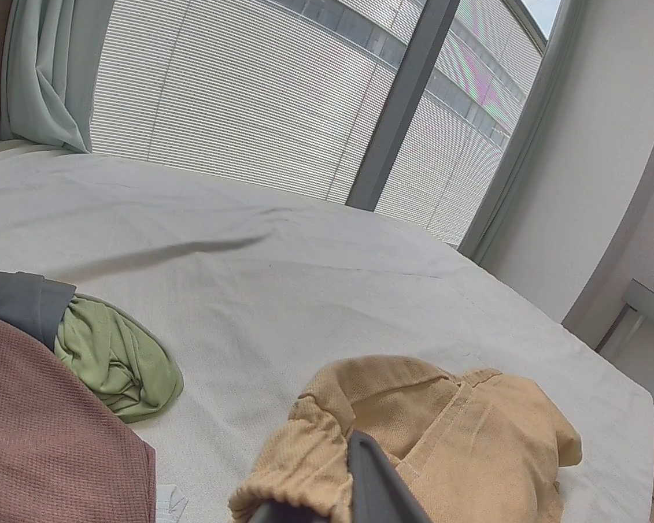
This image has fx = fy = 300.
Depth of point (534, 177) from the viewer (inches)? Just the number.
70.2
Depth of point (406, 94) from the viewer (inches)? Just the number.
53.1
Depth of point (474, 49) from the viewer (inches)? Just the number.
54.8
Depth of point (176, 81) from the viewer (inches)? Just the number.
36.4
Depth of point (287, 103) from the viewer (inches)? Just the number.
46.5
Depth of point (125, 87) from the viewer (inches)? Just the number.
33.0
